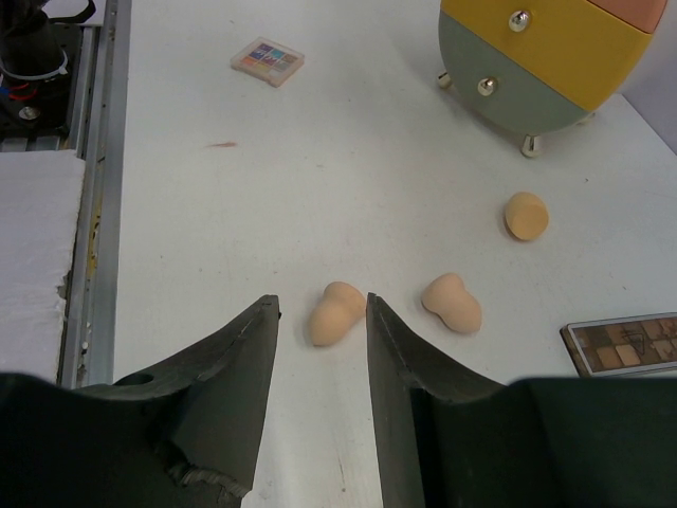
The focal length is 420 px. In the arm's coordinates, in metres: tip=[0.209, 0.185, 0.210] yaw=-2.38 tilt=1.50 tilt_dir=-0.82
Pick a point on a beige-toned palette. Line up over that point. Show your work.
Beige-toned palette: pixel (638, 344)
Spot straight below the gripper: (287, 430)
Offset right in the image ~ 0.318 m
Offset up in the image ~ 0.086 m
Image right, in the arm's axes = (cos(yaw), sin(yaw)) = (cos(-2.38), sin(-2.38)) = (-0.724, -0.690)
Image up, in the arm's axes = (-sin(yaw), cos(yaw)) = (0.690, -0.724)
Move = offset right * image right + offset up * image up = 0.318 * (-0.724, -0.690) + 0.086 * (0.690, -0.724) = (-0.171, -0.282) m
New position = tip + move = (0.209, 0.185) + (-0.171, -0.282) = (0.038, -0.097) m
Distance to move = sqrt((-0.171)**2 + (-0.282)**2) = 0.330 m
Lined up before moving (within 0.02 m)? 0.330 >= 0.02, so no
